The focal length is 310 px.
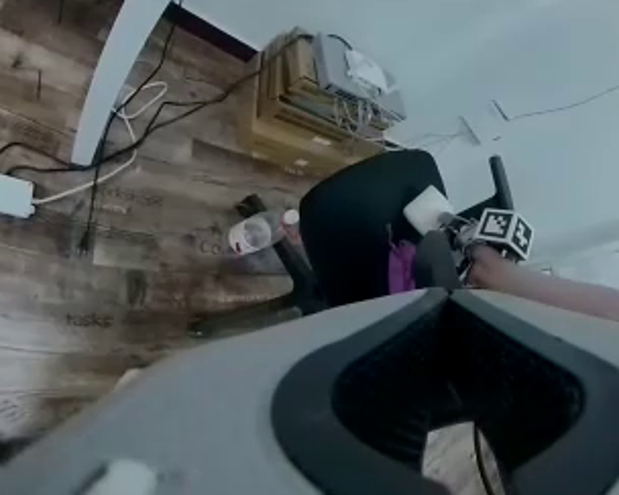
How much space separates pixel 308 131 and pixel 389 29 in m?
0.471

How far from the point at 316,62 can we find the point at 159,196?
59.6cm

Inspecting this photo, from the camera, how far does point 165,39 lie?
2.965 ft

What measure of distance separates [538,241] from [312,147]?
118.4cm

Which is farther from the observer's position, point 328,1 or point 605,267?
point 605,267

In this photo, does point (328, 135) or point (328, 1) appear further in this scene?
point (328, 135)

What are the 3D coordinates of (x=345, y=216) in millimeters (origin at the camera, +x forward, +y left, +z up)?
(558, -60, 52)

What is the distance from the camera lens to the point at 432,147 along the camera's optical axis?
1.559 metres

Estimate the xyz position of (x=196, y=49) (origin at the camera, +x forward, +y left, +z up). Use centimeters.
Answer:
(97.9, 44.2, 62.7)

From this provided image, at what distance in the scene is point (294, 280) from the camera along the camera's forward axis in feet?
3.126

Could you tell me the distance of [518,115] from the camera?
4.089 ft

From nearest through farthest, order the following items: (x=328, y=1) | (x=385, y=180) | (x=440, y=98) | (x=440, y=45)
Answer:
(x=385, y=180), (x=328, y=1), (x=440, y=45), (x=440, y=98)

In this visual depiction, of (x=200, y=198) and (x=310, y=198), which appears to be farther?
(x=200, y=198)

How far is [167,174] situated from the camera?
0.898 meters

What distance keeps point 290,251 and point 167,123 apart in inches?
20.24

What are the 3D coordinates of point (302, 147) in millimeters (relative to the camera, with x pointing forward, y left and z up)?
(1089, 38, 341)

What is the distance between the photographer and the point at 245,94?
1.037 m

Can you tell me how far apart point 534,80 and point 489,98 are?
0.803ft

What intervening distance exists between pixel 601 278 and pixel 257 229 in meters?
1.441

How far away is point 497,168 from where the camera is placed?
0.701 m

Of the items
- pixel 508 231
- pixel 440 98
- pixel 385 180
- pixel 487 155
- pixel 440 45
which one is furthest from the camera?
pixel 487 155

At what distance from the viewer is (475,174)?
149.5 centimetres

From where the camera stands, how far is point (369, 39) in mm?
935
